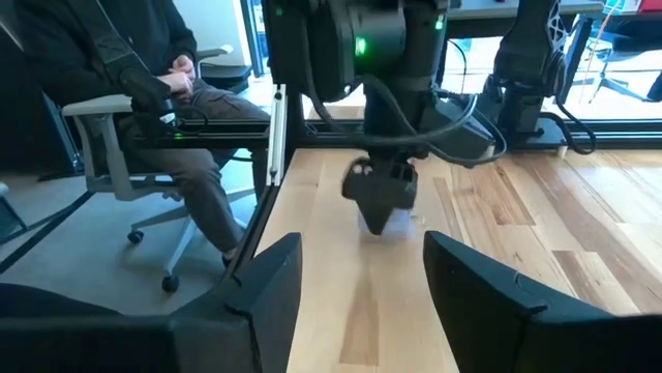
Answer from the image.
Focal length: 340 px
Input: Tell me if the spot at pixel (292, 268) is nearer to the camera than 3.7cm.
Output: no
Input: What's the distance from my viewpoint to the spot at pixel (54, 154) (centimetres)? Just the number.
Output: 221.6
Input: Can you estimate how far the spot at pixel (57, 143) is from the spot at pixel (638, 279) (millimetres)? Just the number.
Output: 2841
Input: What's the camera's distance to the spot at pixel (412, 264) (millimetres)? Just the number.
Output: 344
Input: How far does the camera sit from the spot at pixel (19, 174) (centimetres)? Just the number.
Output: 227.1
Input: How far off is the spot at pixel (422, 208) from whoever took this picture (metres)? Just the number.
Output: 0.418
